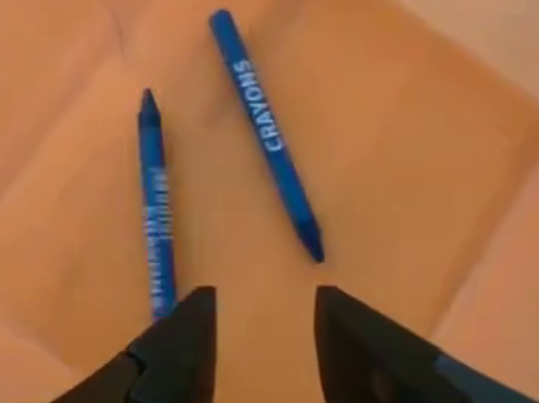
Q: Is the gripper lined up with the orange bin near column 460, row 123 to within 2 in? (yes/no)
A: No.
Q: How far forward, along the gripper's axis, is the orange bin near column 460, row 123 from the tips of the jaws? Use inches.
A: 3.3
